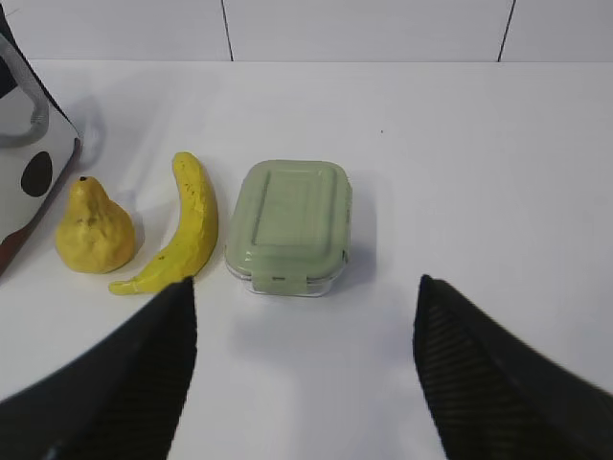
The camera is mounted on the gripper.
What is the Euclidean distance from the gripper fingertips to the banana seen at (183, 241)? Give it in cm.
33.4 centimetres
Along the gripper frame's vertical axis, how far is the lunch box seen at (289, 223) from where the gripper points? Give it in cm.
down by 10.6 centimetres
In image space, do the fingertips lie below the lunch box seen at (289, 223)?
yes
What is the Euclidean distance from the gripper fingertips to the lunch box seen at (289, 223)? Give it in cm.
29.0 centimetres
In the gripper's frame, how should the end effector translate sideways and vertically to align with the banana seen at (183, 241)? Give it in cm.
left by 10.6 centimetres; down by 13.1 centimetres
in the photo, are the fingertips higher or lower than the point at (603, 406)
higher
